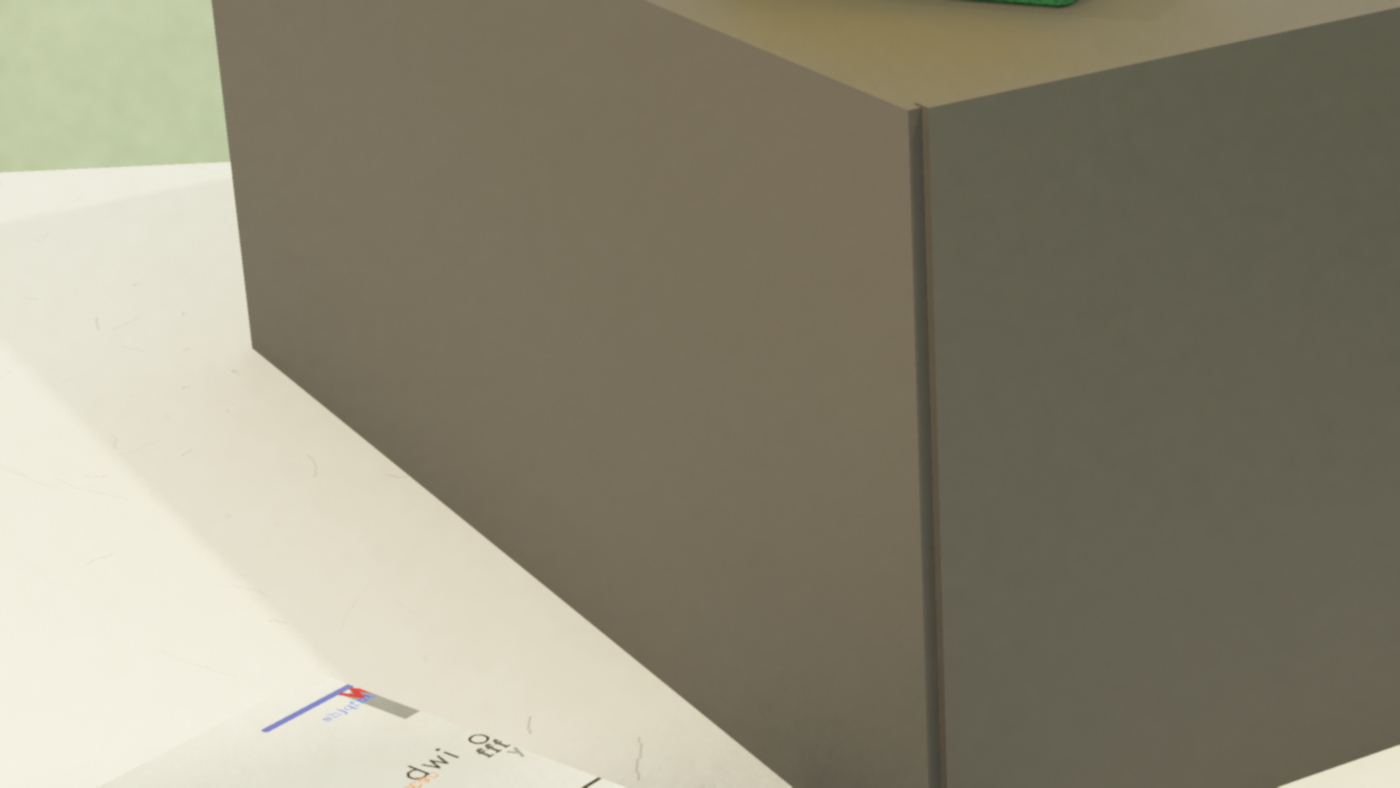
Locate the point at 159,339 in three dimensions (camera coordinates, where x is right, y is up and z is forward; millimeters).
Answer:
(-199, 20, 1110)

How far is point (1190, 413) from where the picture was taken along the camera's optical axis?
709mm

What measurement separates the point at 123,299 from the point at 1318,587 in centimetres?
55.9

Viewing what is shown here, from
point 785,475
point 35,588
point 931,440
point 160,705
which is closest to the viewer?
point 931,440

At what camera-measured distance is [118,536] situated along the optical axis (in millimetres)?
946

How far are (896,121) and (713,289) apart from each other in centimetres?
11.0

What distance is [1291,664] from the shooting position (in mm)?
750

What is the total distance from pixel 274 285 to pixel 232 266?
0.430 feet

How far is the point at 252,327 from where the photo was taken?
109.0cm

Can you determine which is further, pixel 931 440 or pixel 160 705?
pixel 160 705

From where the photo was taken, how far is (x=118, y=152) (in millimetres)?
2864

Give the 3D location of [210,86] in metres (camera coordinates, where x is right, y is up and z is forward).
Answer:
(-0.467, 0.293, 2.881)

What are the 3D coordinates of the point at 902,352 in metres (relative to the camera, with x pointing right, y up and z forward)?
(0.045, 0.009, 0.673)

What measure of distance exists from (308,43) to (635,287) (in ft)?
0.745

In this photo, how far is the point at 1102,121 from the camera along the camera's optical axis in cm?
67.0

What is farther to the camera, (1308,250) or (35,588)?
(35,588)

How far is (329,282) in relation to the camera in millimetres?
1005

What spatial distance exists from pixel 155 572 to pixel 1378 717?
37.1 centimetres

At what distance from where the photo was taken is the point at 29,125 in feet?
9.253

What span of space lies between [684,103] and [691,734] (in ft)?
0.569

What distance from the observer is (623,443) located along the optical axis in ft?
2.691

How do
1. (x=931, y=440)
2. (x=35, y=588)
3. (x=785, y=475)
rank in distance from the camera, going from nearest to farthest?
(x=931, y=440) → (x=785, y=475) → (x=35, y=588)
